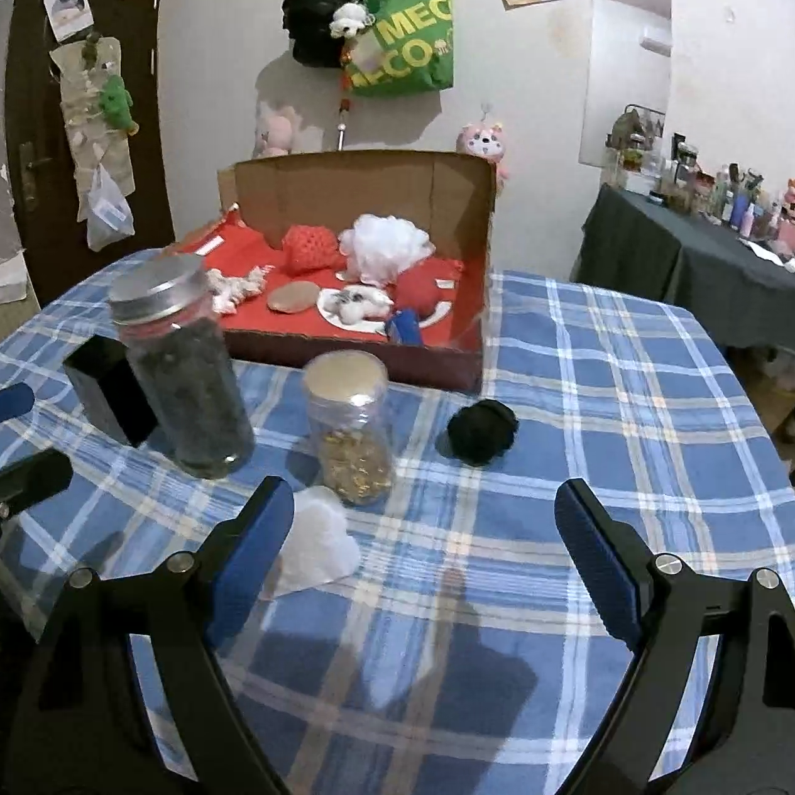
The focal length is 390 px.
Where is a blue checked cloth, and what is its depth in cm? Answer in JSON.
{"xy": [461, 665], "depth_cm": 13.7}
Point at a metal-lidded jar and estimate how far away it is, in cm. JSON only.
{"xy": [161, 302], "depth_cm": 14.3}
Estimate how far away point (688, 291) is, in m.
0.633
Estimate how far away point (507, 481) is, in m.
0.220
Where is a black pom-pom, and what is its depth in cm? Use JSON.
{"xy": [482, 430], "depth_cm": 22.0}
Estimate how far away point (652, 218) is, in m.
0.736
